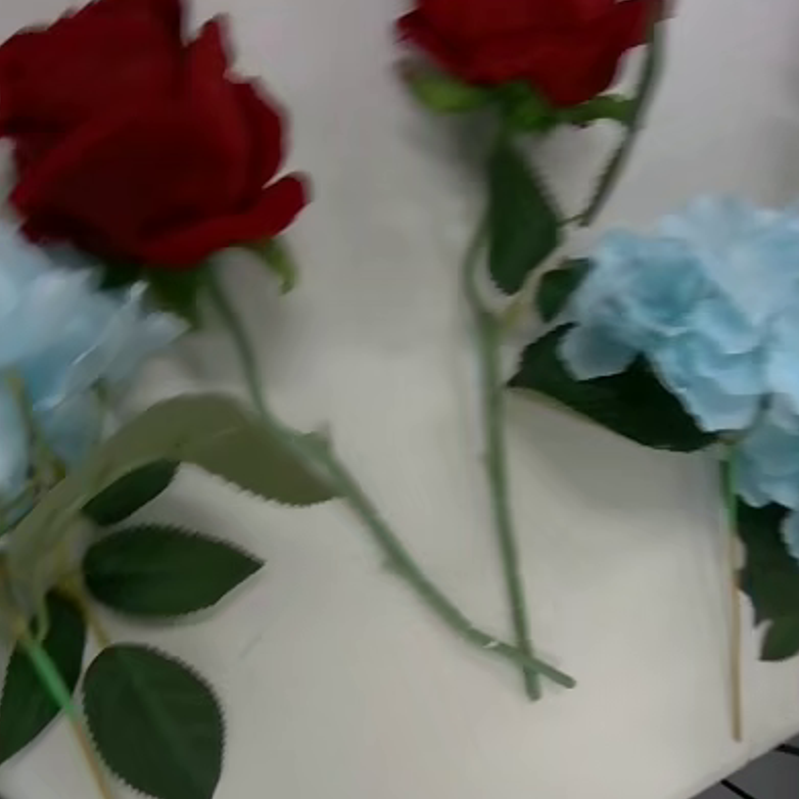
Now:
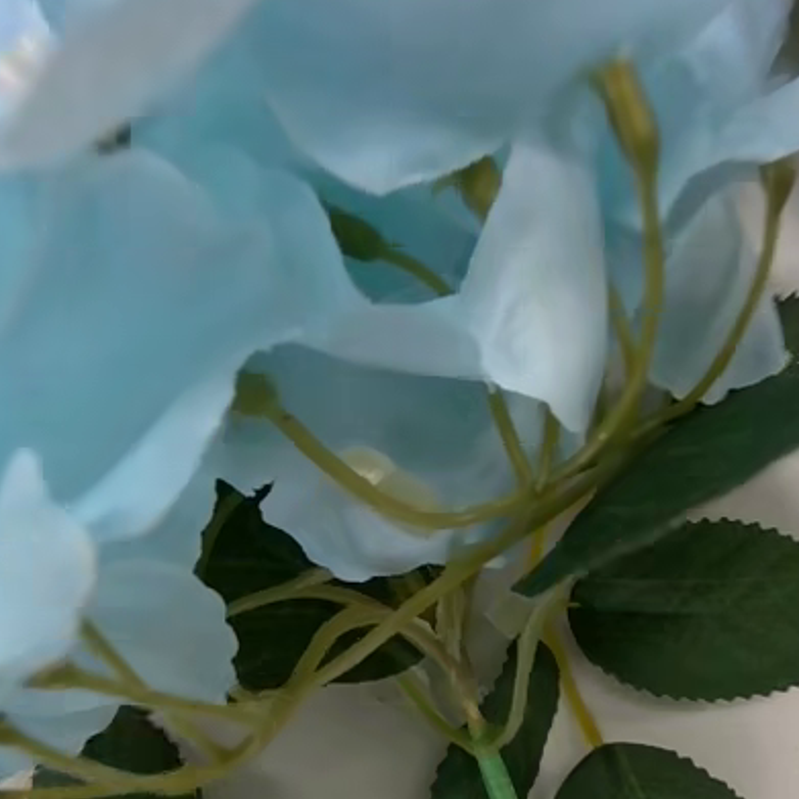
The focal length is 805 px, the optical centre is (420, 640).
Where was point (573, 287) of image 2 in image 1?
[3, 437]
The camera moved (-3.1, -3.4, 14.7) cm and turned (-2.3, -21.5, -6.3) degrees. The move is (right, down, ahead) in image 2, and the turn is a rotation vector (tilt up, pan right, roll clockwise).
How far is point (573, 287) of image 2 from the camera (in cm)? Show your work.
Match in image 1: (3, 437)
Lens distortion: small
With the camera's turn undone = (3, 437) rotated by (2.3, 21.5, 6.3) degrees = (357, 400)
Shift in x = 357 - 573 = -216 px
Pixels from centre = 357 - 420 = -63 px
Depth = (focal length · move right - pixels from centre · move ahead) / shift = (805 · (-3.1) - (-63) · 14.7) / (-216) = (-2495.5 - (-926.1)) / (-216) = -1569.4 / (-216) = 7.3 cm
